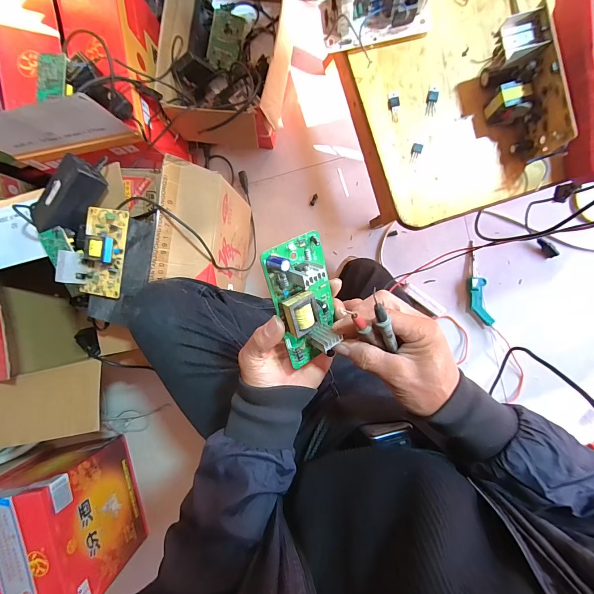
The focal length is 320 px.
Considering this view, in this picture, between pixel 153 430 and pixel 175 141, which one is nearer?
pixel 175 141

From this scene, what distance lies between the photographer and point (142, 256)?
1.851 feet

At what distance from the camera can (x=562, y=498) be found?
0.877 ft

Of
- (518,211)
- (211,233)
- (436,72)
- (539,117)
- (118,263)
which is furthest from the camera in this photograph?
(518,211)

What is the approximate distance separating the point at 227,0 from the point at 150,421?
120.2 cm

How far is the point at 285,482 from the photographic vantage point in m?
0.33

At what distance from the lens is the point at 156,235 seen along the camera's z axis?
564 mm

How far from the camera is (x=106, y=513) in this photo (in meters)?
0.85

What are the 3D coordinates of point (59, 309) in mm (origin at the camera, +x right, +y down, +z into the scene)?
(-661, 35, 894)

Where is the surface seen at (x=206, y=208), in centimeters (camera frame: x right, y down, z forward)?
(-17.3, -16.8, 62.1)

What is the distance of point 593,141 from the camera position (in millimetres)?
294

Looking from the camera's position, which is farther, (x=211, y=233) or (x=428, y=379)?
(x=211, y=233)

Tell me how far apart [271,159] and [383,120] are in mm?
625

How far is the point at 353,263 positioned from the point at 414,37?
413 millimetres

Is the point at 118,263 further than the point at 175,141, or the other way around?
the point at 175,141

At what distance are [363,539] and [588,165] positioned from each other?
1.259 feet

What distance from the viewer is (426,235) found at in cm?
86.3

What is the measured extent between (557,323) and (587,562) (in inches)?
32.68

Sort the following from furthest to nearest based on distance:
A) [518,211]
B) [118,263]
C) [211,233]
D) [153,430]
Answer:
[153,430]
[518,211]
[211,233]
[118,263]

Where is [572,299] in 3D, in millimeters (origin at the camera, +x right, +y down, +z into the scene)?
(722, 8, 845)

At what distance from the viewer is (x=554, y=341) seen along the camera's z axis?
852mm

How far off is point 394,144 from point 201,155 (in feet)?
2.34

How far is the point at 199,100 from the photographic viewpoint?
891 millimetres
